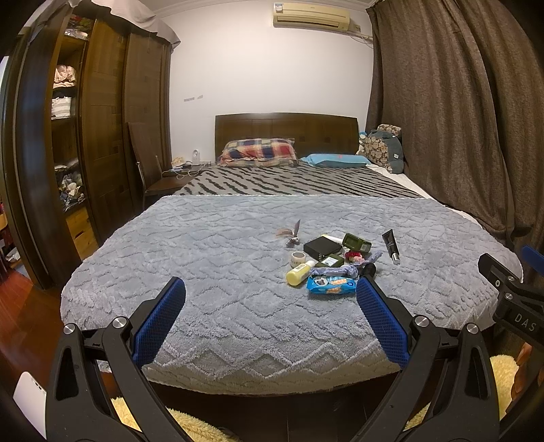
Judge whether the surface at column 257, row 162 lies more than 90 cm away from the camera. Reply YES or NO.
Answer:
YES
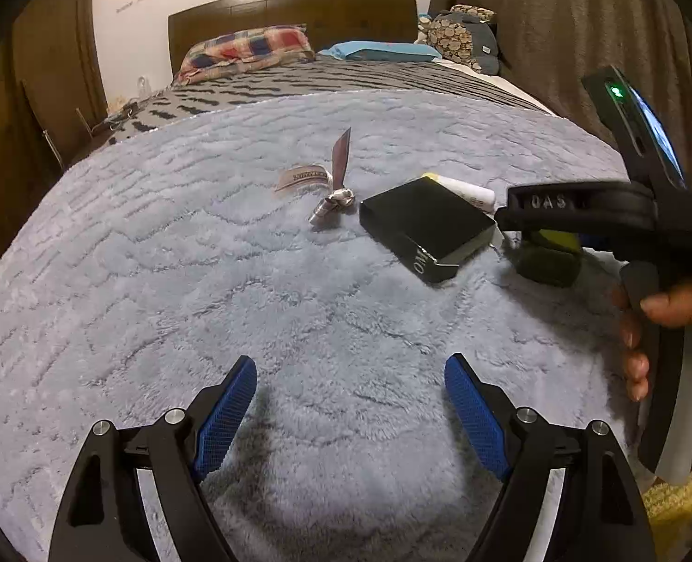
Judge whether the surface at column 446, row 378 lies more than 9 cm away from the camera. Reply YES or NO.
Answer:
YES
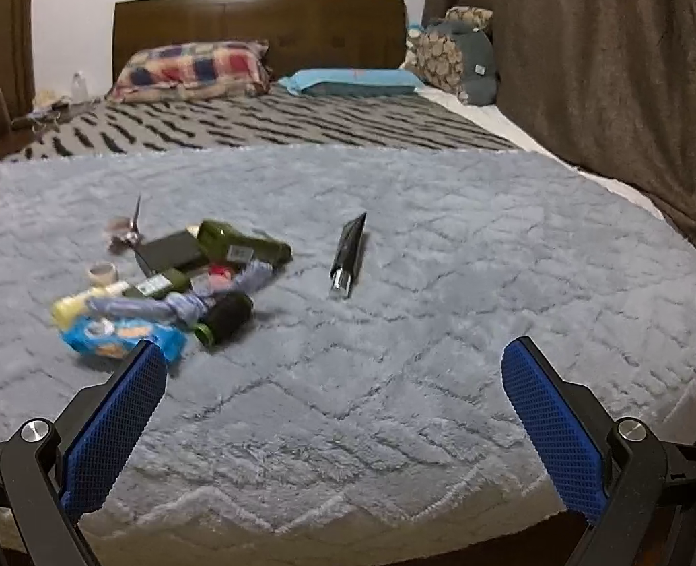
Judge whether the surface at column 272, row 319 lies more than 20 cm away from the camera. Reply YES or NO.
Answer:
YES
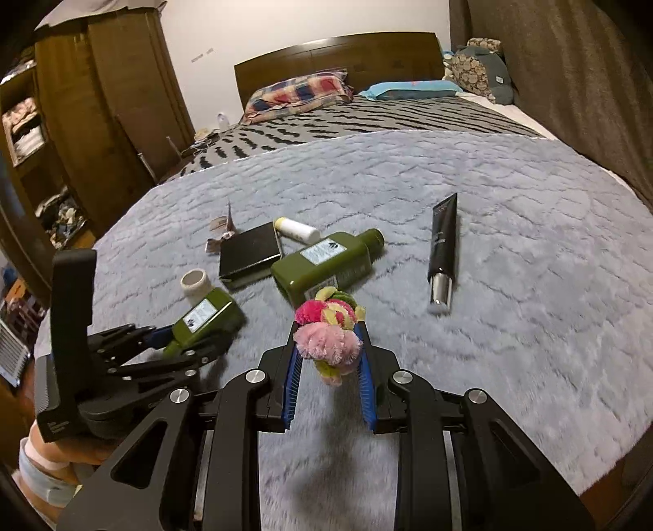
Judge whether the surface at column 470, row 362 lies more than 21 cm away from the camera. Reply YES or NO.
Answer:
NO
